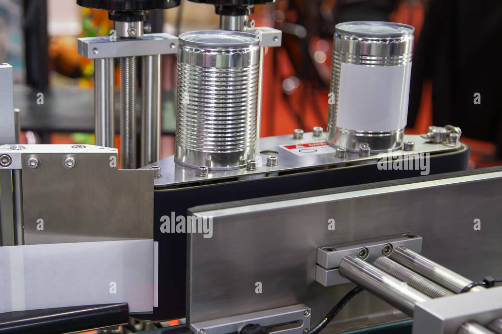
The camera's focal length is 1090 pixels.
the ribbed metal can at (217, 98) grip opening = 68 mm.
the ribbed metal can at (217, 98) longest dimension = 119 mm.
the ribbed metal can at (217, 98) observed depth = 920 mm.
camera depth of the vertical metal bar at (3, 138) = 918 mm.
